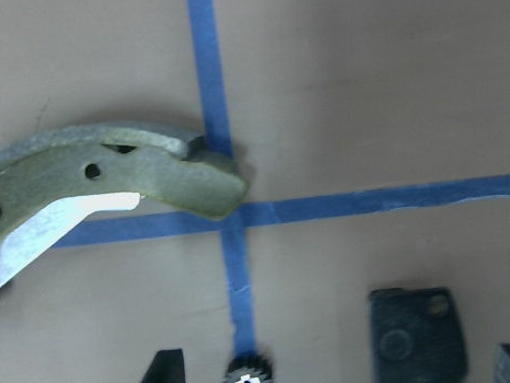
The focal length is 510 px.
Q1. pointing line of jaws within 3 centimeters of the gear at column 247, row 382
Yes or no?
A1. No.

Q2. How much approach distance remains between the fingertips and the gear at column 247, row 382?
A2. 0.053 meters.

